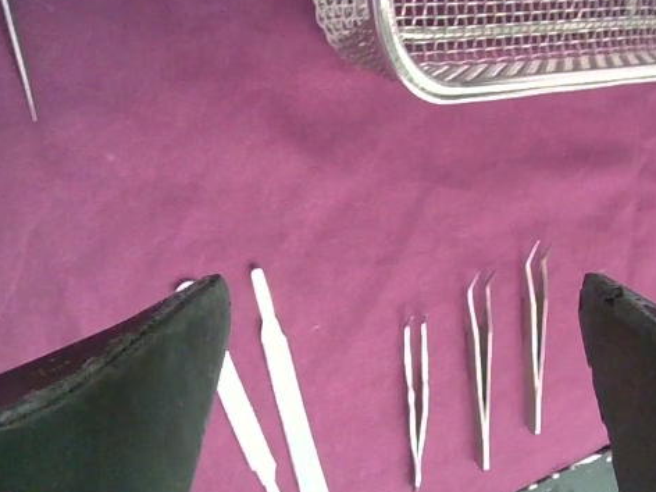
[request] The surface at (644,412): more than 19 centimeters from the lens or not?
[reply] No
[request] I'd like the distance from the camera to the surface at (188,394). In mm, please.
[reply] It's 128 millimeters away.
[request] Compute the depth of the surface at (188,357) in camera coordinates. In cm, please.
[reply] Depth: 12.7 centimeters.
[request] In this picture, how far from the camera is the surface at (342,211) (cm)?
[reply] Maybe 25.1 centimeters.
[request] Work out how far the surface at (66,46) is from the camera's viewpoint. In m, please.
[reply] It's 0.198 meters away.
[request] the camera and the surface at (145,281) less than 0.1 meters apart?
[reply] No
